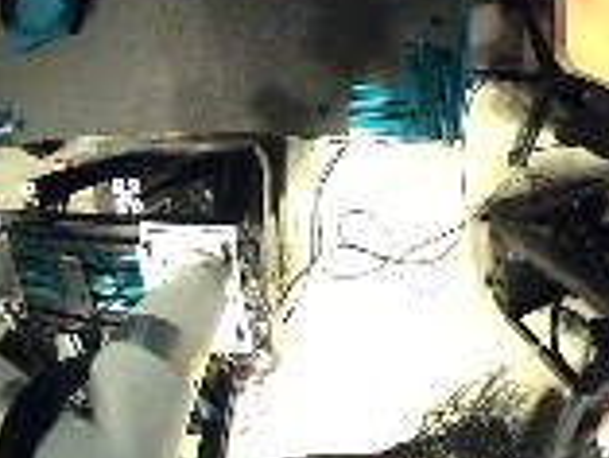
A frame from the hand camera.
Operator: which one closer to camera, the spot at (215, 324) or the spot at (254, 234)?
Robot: spot at (215, 324)
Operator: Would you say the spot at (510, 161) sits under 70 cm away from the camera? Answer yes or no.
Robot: no
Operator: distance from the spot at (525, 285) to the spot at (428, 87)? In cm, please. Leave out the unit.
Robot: 99.2
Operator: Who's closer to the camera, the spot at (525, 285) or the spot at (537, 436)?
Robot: spot at (525, 285)
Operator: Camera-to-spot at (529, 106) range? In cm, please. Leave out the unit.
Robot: 87.1
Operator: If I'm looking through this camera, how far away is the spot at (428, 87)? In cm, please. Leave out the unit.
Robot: 23.1
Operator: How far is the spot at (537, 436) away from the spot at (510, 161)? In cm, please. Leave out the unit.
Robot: 189.4
